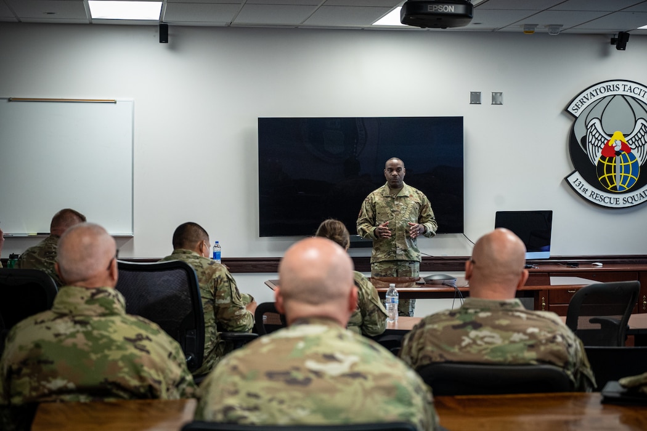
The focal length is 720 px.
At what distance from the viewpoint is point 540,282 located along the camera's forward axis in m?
5.64

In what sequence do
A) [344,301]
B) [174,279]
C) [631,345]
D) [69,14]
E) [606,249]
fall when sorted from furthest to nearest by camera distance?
[606,249]
[69,14]
[631,345]
[174,279]
[344,301]

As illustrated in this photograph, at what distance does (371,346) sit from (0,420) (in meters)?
1.23

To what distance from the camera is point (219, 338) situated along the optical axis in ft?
12.3

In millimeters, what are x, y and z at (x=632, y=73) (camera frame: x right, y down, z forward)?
(3214, -1477, 7504)

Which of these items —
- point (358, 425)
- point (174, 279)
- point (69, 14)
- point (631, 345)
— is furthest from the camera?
point (69, 14)

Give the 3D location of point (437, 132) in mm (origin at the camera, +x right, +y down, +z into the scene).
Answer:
(1119, -817, 7062)

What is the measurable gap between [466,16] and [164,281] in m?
2.59

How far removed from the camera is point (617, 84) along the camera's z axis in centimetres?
744

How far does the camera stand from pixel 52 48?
21.5ft

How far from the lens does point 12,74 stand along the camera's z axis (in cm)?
650

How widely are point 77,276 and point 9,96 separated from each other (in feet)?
16.1

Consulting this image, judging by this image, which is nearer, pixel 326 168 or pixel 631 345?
pixel 631 345

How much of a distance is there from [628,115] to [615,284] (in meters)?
4.31

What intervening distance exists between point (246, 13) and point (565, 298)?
3.53 m

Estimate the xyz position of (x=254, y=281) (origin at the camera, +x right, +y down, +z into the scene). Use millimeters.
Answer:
(-659, 635, 6918)

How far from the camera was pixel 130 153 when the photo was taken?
21.9 feet

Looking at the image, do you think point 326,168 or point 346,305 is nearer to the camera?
point 346,305

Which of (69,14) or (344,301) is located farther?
(69,14)

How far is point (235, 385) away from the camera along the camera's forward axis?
55.8 inches

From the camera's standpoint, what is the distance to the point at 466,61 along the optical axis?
7.21 m

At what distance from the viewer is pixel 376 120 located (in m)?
6.99

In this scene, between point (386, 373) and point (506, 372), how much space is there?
73 centimetres
